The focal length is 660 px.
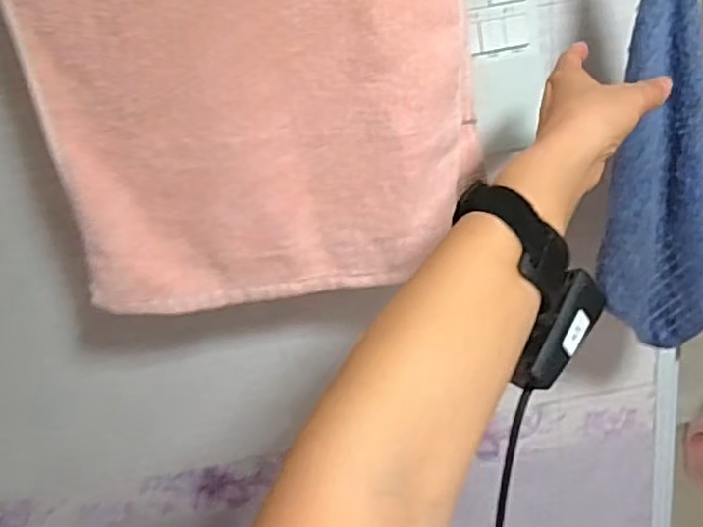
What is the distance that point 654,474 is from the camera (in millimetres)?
862

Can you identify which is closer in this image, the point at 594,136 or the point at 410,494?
the point at 410,494

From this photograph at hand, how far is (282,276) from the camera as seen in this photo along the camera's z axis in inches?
22.33

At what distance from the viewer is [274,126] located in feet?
1.676

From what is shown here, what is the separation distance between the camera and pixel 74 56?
0.467m

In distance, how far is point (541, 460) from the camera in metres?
0.822

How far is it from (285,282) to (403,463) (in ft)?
1.078

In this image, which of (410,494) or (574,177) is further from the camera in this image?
(574,177)

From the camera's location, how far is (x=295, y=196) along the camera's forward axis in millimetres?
538

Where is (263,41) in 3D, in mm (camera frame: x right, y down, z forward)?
(-65, -164, 477)

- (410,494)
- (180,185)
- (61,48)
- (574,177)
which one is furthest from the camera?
(180,185)

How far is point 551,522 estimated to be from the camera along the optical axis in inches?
34.55

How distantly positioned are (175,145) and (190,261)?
100 mm

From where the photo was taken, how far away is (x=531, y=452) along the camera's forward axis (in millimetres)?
812

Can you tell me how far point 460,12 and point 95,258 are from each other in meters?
0.340

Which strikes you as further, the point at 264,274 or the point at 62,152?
the point at 264,274

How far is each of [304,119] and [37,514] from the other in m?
0.581

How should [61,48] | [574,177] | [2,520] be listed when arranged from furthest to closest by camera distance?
[2,520] > [61,48] > [574,177]

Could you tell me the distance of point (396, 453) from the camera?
0.256 meters

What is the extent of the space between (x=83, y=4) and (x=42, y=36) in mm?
38

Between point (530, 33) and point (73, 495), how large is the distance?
2.310ft

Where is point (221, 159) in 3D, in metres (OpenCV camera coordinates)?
(-0.103, -0.083, 0.519)

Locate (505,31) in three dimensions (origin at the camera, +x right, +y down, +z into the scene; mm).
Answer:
(136, -205, 569)
